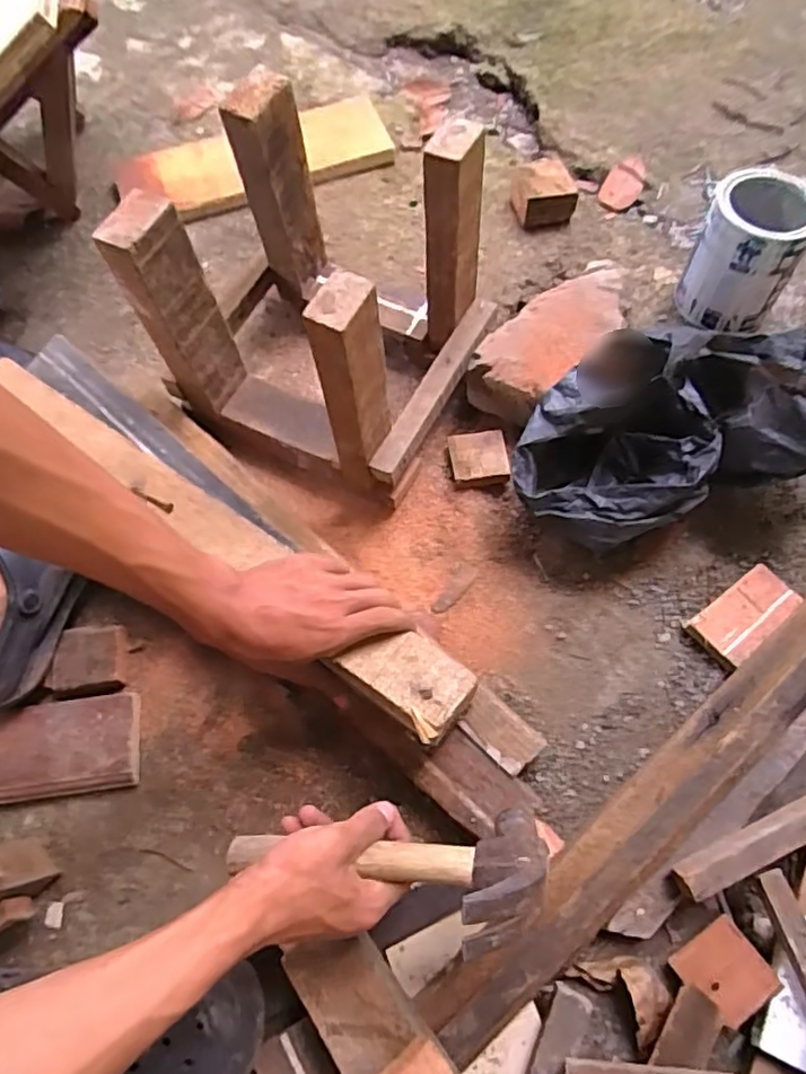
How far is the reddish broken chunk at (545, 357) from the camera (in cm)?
72.3
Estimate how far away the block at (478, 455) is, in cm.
70.8
